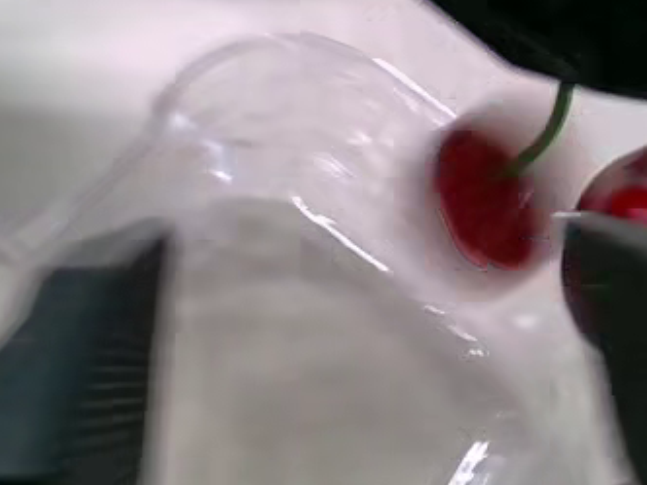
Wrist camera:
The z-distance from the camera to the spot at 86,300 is 7 cm.
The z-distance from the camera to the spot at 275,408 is 24 cm.
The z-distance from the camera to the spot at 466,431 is 25 cm.
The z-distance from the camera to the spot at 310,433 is 24 cm.
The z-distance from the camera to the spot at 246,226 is 26 cm.
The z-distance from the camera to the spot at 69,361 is 7 cm.
